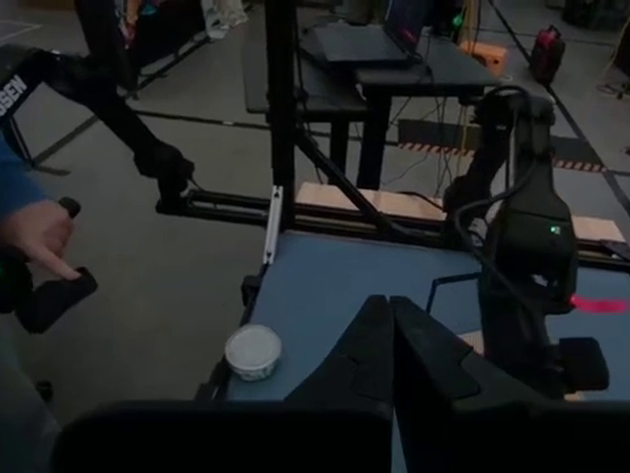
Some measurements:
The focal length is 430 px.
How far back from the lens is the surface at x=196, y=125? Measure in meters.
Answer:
Depth: 3.106 m.
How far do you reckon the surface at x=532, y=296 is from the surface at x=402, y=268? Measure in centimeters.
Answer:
45.5 cm
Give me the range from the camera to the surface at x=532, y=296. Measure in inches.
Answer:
14.6 in from the camera.
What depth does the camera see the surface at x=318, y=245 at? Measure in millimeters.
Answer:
Around 869 mm.
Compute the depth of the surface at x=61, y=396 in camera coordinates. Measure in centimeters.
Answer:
Approximately 153.4 cm.
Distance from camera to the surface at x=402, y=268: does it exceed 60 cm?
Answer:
Yep
